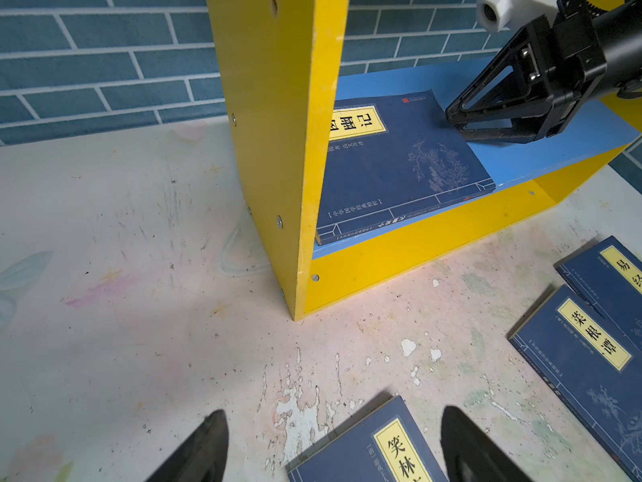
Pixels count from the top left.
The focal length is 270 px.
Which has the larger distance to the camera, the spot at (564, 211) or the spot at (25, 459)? the spot at (564, 211)
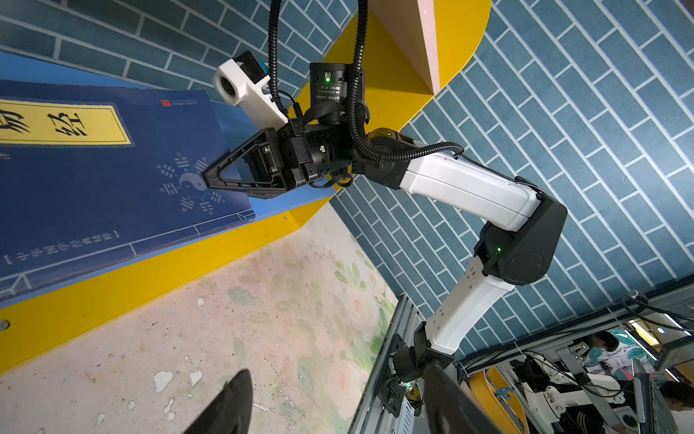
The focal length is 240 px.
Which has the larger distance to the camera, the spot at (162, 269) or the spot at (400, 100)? the spot at (400, 100)
